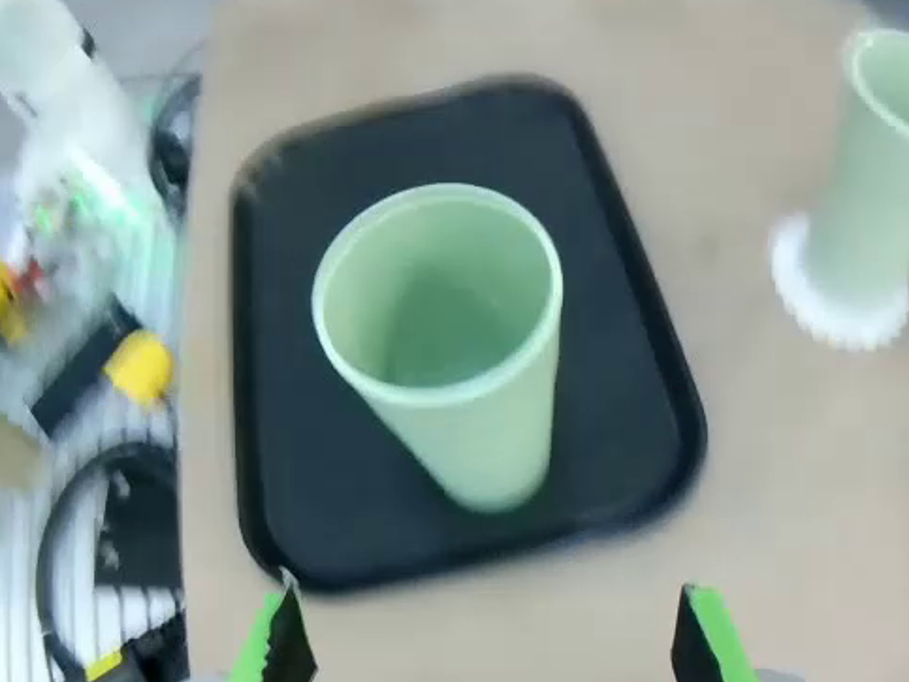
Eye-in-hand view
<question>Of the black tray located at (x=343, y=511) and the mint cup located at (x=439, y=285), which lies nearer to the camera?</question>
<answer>the mint cup</answer>
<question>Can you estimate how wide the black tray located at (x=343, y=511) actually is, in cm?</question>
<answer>26.1 cm</answer>
